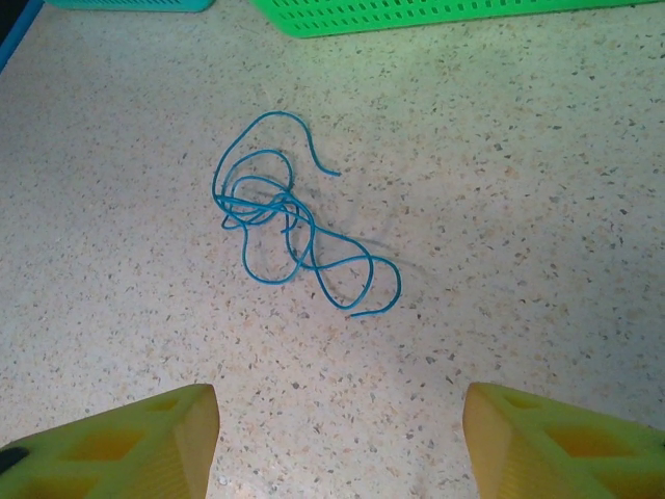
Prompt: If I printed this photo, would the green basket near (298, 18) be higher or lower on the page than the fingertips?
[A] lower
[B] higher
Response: B

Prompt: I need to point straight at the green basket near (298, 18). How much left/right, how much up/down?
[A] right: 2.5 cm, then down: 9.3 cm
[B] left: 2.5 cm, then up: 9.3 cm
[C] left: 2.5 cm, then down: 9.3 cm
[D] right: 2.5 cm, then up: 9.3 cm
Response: B

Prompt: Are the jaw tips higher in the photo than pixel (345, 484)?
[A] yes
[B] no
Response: A

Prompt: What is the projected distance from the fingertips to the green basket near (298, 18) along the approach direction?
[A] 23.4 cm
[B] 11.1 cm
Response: A

